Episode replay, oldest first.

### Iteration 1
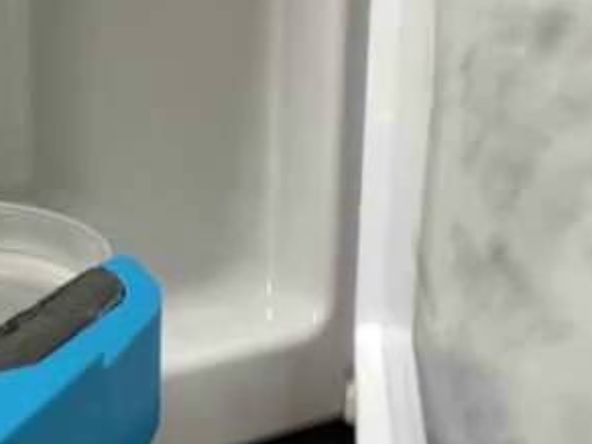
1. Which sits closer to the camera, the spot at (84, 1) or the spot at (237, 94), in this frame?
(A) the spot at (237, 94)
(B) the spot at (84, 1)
A
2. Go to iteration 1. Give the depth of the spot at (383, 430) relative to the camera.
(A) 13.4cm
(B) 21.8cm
B
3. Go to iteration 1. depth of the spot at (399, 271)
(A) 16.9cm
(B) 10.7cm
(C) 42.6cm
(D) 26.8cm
D

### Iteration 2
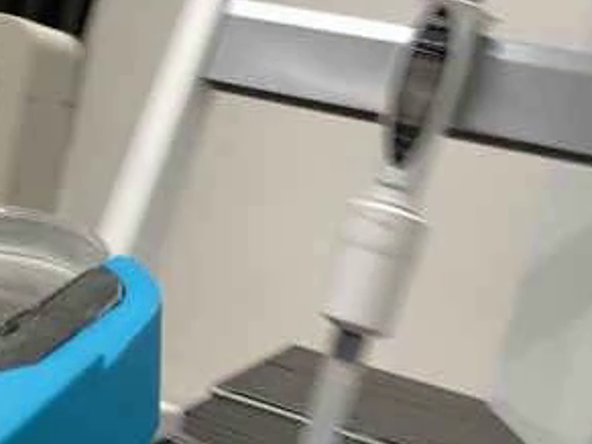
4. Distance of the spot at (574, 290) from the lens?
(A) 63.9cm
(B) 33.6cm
A

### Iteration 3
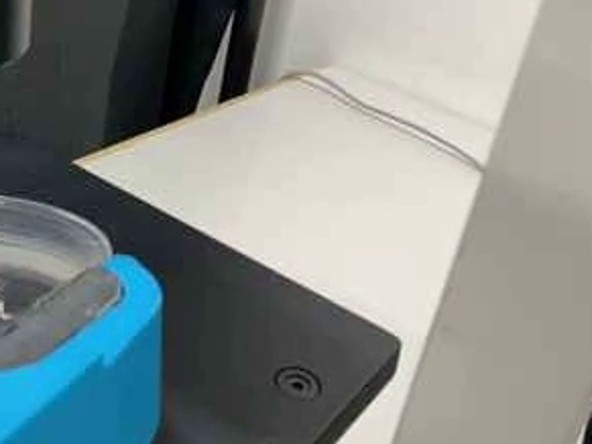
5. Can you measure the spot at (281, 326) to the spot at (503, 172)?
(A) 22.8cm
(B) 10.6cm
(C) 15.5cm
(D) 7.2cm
C
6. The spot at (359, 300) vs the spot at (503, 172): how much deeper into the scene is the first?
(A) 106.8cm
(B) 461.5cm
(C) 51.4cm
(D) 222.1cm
C
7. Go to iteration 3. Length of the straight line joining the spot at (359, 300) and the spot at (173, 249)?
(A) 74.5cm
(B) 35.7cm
B
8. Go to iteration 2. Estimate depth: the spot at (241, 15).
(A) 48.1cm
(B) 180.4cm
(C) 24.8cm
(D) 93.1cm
A
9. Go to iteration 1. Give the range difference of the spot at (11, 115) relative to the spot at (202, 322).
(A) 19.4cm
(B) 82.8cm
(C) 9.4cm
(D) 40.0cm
A
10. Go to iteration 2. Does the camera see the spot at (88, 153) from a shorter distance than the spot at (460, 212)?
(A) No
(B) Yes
A
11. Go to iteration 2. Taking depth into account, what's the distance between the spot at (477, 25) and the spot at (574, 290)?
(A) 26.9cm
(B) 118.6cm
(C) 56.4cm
A
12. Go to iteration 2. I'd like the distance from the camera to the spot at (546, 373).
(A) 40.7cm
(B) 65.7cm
B
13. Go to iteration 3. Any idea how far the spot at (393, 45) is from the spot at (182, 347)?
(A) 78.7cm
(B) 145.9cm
A
